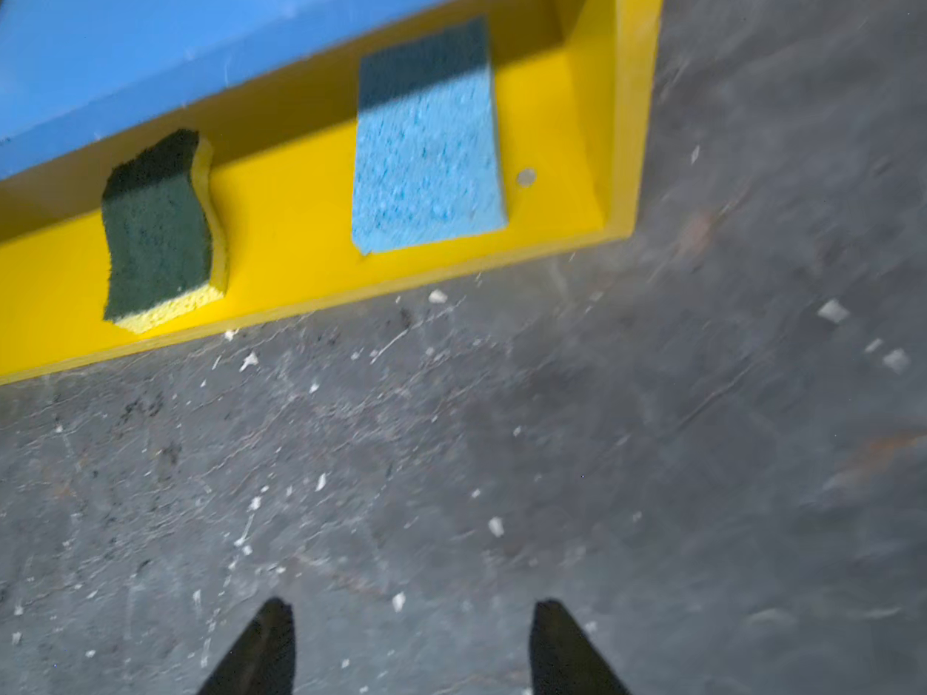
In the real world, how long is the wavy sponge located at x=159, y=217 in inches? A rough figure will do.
About 4 inches, I think.
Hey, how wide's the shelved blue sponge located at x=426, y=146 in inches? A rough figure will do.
Just about 3 inches.
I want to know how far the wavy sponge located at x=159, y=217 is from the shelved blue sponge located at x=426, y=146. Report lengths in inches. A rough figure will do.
Around 6 inches.
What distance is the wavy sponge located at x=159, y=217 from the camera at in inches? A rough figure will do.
11 inches.
